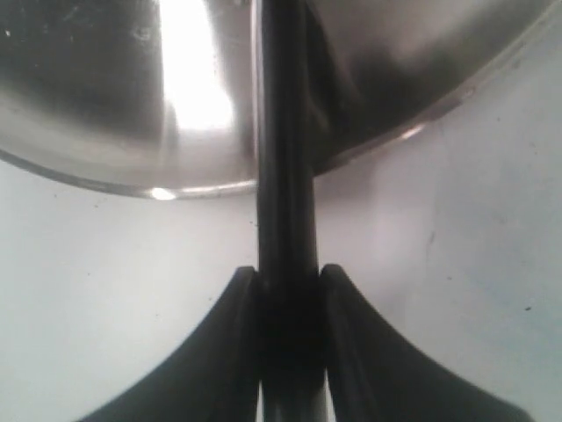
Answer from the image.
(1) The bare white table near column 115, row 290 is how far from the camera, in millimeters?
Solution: About 168 mm from the camera.
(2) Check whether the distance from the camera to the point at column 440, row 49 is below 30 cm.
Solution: Yes.
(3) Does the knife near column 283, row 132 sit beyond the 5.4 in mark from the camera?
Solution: No.
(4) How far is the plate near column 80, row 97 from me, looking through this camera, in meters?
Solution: Estimated at 0.151 m.
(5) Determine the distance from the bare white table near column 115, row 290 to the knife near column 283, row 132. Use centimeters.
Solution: roughly 10.2 cm
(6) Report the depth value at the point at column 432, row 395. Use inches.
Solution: Maybe 2.5 in.
